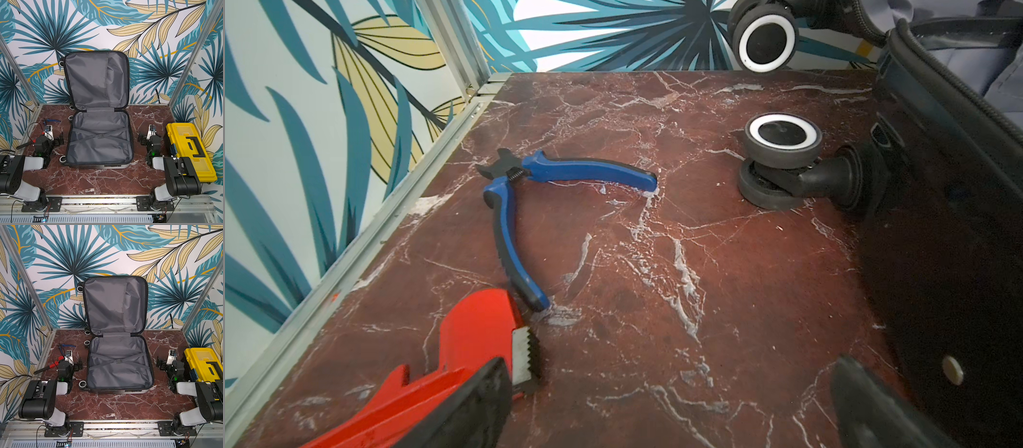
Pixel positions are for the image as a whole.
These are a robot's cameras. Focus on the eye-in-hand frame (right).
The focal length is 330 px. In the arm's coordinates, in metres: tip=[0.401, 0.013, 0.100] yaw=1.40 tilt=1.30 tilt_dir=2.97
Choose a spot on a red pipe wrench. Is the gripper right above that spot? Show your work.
Red pipe wrench: pixel (417, 387)
Where the gripper would land: (669, 441)
Offset right in the image ≈ -0.121 m
Offset up in the image ≈ 0.018 m
Image right, in the arm's axes = (cos(yaw), sin(yaw)) = (cos(1.40), sin(1.40)) = (0.170, 0.985)
Image up, in the arm's axes = (-sin(yaw), cos(yaw)) = (-0.985, 0.170)
Move = offset right · image right + offset up · image up = -0.121 · (0.170, 0.985) + 0.018 · (-0.985, 0.170) = (-0.038, -0.116) m
New position = tip + move = (0.401, 0.013) + (-0.038, -0.116) = (0.363, -0.103) m
Length of the move = √((-0.038)² + (-0.116)²) = 0.122 m
Lined up (within 0.02 m)? 0.122 ≥ 0.02, so no
